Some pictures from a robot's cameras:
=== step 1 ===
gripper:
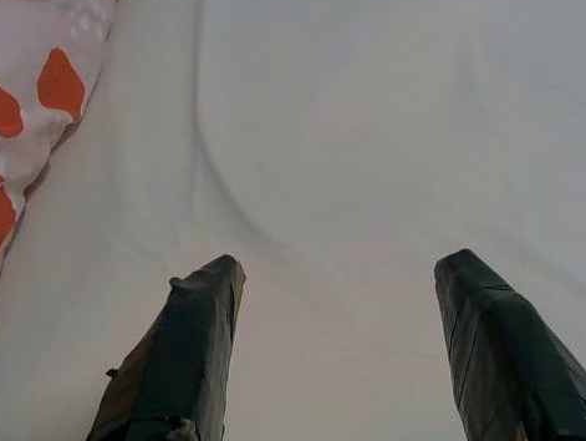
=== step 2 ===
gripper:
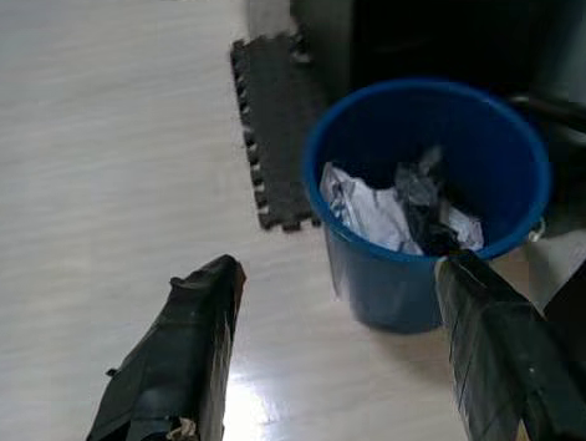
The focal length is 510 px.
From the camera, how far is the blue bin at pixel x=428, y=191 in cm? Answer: 70.8 centimetres
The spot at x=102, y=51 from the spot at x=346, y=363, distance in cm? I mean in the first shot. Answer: 36.9 centimetres
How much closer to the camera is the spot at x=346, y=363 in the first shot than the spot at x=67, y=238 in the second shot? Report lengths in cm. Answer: 57.5 centimetres
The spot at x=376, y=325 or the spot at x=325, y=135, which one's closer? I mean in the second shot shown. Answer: the spot at x=325, y=135
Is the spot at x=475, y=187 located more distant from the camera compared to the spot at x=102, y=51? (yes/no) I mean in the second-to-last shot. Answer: no
